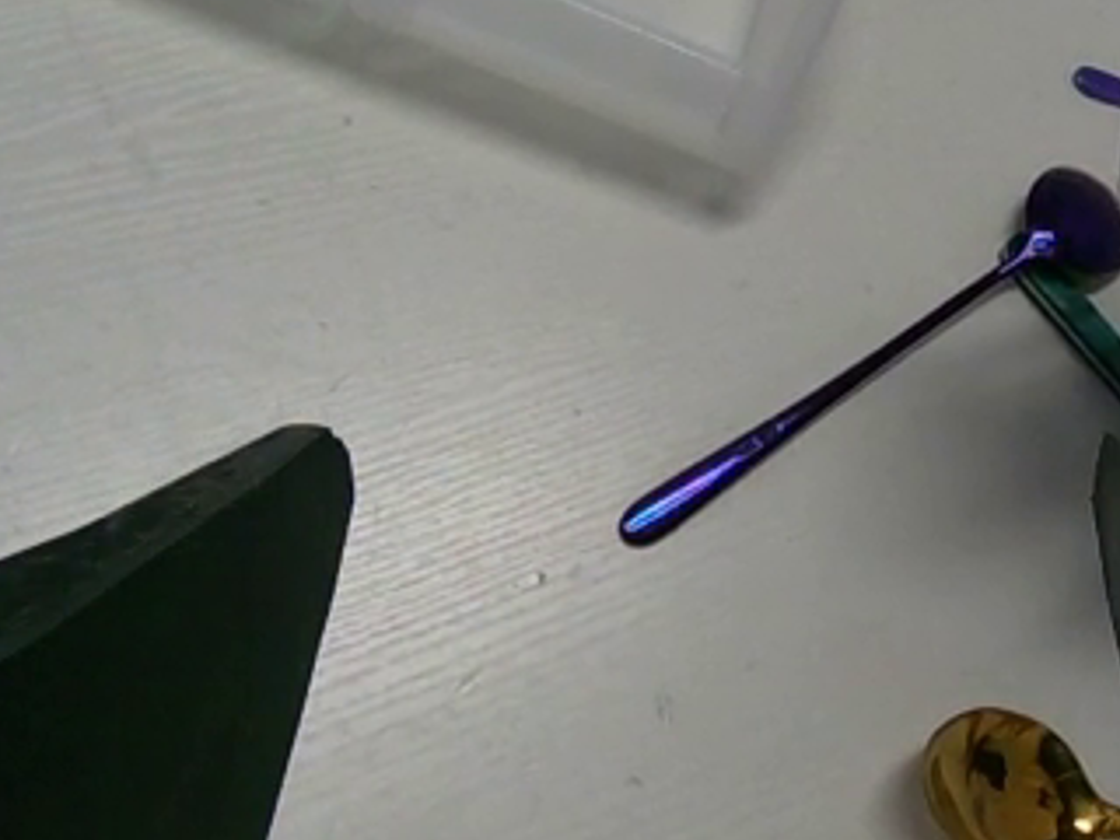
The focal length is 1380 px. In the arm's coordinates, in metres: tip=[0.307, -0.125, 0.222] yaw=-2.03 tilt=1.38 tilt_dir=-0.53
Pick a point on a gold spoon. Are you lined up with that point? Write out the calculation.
Gold spoon: pixel (1013, 803)
Spot straight below the gripper: (448, 760)
Offset right in the picture: about 0.136 m
Offset up in the picture: about -0.006 m
Picture right, in the arm's axes = (cos(yaw), sin(yaw)) = (cos(-2.03), sin(-2.03)) = (-0.443, -0.896)
Picture up, in the arm's axes = (-sin(yaw), cos(yaw)) = (0.896, -0.443)
Move = offset right * picture right + offset up * picture up = 0.136 * (-0.443, -0.896) + (-0.006) * (0.896, -0.443) = (-0.066, -0.119) m
New position = tip + move = (0.307, -0.125) + (-0.066, -0.119) = (0.241, -0.244) m
Distance to move = sqrt((-0.066)^2 + (-0.119)^2) = 0.136 m
Lined up (within 0.02 m)? 0.136 >= 0.02, so no
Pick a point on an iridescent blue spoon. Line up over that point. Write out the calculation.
Iridescent blue spoon: pixel (834, 390)
Spot straight below the gripper: (448, 760)
Offset right in the picture: about 0.098 m
Offset up in the picture: about 0.107 m
Picture right, in the arm's axes = (cos(yaw), sin(yaw)) = (cos(-2.03), sin(-2.03)) = (-0.443, -0.896)
Picture up, in the arm's axes = (-sin(yaw), cos(yaw)) = (0.896, -0.443)
Move = offset right * picture right + offset up * picture up = 0.098 * (-0.443, -0.896) + 0.107 * (0.896, -0.443) = (0.052, -0.135) m
New position = tip + move = (0.307, -0.125) + (0.052, -0.135) = (0.359, -0.260) m
Distance to move = sqrt(0.052^2 + (-0.135)^2) = 0.145 m
Lined up before moving (within 0.02 m)? 0.145 >= 0.02, so no
